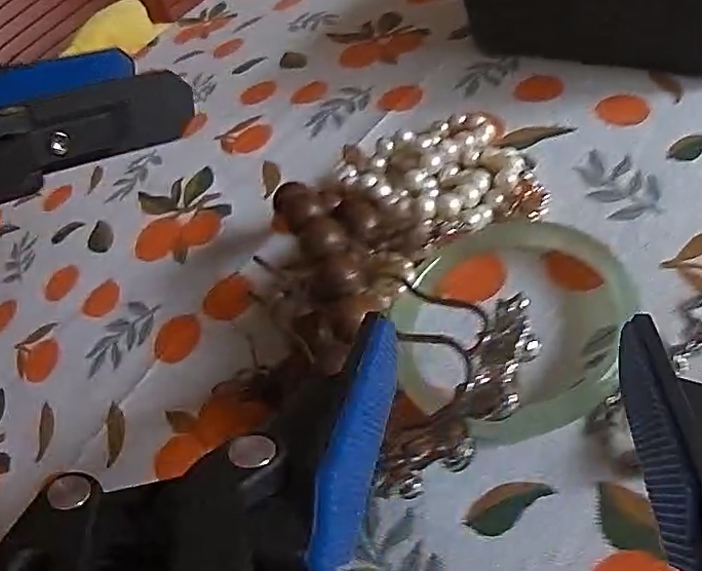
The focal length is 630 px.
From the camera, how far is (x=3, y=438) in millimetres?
221

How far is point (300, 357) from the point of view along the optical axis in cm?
19.4

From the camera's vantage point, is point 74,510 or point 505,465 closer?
point 74,510

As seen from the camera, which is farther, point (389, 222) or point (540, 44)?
point (540, 44)

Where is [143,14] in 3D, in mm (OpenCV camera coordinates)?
(-268, -309, 693)

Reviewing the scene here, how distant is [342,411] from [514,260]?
112 mm

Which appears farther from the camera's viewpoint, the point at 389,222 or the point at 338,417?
the point at 389,222

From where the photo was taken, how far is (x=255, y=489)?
0.265 ft

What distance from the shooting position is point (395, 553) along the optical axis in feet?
0.49

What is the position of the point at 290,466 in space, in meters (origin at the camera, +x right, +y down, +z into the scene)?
(-0.009, 0.025, 0.086)

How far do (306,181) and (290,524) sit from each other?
19.2cm

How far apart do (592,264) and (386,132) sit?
11.4 cm

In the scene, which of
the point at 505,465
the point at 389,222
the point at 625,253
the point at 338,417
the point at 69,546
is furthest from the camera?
the point at 389,222

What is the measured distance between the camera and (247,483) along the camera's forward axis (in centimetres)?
8.1

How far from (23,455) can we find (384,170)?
0.18 metres

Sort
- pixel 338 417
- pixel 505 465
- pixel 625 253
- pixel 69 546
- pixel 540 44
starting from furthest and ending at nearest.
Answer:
pixel 540 44, pixel 625 253, pixel 505 465, pixel 338 417, pixel 69 546

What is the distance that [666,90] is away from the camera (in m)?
0.22

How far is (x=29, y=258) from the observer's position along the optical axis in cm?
29.6

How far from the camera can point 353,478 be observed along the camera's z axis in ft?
0.29

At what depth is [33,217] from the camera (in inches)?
12.65

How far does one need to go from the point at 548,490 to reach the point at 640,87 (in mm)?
165

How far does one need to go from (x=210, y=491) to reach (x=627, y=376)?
74 mm

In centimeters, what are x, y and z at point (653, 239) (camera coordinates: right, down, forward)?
(9.1, -1.2, 17.6)
